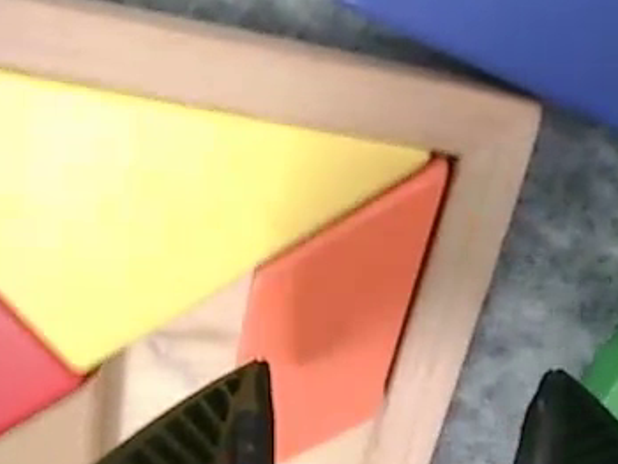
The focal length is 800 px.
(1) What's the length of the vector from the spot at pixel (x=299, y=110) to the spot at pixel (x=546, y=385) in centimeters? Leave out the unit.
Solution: 5.5
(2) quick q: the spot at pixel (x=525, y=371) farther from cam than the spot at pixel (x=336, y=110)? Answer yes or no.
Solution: Yes.
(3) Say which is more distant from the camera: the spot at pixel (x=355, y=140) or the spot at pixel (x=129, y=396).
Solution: spot at pixel (x=129, y=396)
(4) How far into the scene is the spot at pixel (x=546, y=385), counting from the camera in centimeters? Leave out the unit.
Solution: 11.6
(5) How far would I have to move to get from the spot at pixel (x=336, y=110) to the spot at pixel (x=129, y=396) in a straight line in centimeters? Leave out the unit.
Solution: 6.8
